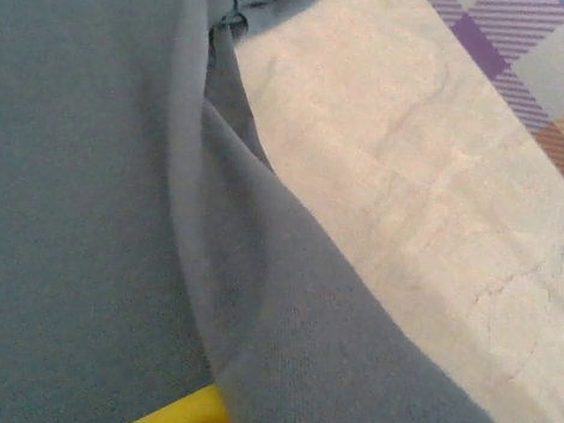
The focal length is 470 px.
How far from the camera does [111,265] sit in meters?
0.299

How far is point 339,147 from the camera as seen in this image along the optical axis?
16.04 inches

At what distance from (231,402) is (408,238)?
0.345m

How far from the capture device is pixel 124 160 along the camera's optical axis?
1.073 feet

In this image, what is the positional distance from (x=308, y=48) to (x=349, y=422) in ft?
1.346

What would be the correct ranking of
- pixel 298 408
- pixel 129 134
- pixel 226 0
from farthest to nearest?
pixel 226 0
pixel 129 134
pixel 298 408

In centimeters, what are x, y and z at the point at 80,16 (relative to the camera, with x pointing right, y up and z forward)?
(-15.4, 14.9, 35.7)

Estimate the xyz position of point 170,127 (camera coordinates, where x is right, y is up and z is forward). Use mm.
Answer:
(-81, 61, 341)

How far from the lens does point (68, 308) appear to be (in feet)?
0.924

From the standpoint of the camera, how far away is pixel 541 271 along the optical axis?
44.6 centimetres

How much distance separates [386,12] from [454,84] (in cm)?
10.6

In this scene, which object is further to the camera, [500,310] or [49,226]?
[500,310]

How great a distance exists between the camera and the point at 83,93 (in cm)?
33.5

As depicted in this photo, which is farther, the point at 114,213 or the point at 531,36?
the point at 531,36

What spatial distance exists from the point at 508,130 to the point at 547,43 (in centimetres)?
12.5

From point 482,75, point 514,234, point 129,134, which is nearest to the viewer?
point 129,134

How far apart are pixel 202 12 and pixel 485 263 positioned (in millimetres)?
331

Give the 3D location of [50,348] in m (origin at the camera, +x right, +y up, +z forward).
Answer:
(-0.133, -0.079, 0.271)

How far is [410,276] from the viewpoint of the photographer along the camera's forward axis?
385 millimetres

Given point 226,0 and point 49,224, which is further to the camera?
point 226,0

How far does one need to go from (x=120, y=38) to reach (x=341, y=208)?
0.218 m

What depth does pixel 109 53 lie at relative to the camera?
1.163 feet

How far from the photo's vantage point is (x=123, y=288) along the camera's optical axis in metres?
0.296
